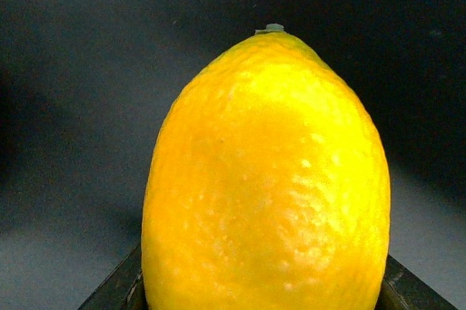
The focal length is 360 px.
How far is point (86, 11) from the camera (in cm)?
15.2
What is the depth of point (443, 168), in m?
0.14
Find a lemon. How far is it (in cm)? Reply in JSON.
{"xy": [267, 204], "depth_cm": 6.2}
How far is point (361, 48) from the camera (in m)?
0.15
